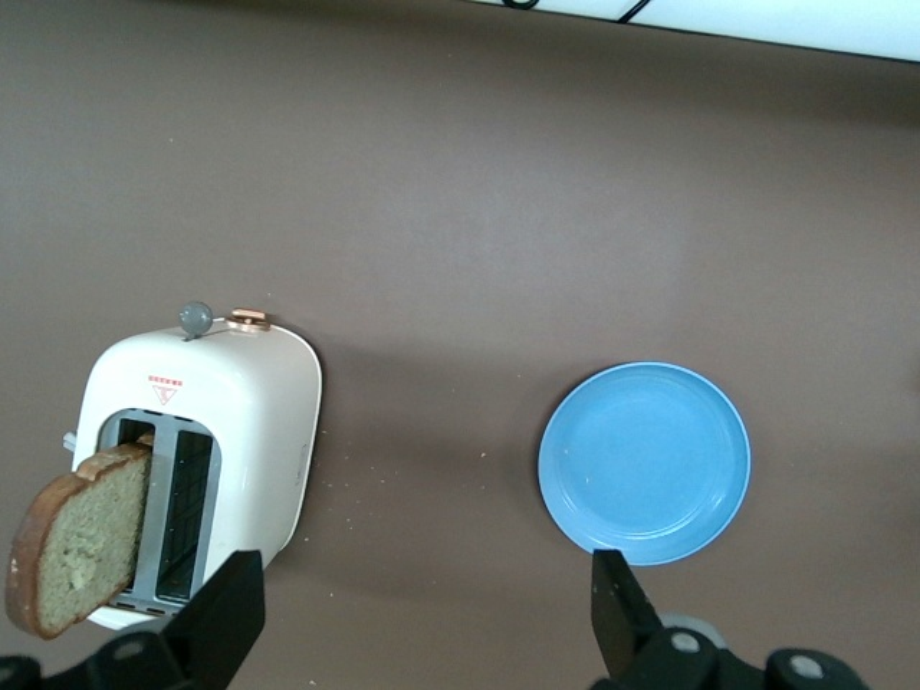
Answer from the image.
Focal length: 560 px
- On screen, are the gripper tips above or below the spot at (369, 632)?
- above
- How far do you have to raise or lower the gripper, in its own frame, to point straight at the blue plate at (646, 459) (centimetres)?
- down 7.5 cm
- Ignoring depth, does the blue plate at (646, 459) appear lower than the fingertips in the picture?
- no
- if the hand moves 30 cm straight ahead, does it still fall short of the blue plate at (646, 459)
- yes
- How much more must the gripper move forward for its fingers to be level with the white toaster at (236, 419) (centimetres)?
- 21.6 cm
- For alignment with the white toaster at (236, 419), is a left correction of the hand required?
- yes
